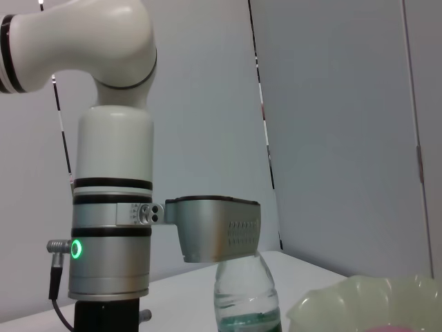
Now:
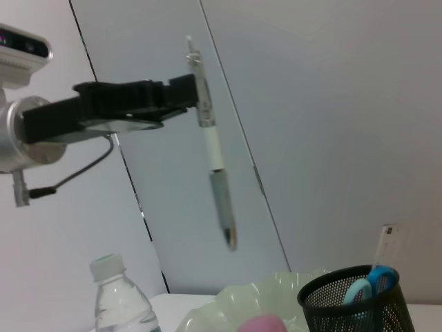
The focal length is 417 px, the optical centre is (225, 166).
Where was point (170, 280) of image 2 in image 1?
[286, 243]
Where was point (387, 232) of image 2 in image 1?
out of view
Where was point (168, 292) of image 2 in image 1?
[282, 251]
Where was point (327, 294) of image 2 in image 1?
out of view
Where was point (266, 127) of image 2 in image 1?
out of view
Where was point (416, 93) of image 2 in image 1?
out of view
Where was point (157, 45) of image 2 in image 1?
out of view
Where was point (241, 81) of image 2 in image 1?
[427, 40]
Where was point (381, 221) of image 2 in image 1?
out of view
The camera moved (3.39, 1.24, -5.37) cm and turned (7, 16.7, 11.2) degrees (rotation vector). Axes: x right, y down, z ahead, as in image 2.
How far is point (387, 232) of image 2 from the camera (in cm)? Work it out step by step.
In image 1: out of view, so can't triangulate
Depth by eye ≈ 31.7 cm
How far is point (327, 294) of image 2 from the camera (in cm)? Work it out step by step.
In image 1: out of view, so can't triangulate
Depth by eye ≈ 36.1 cm
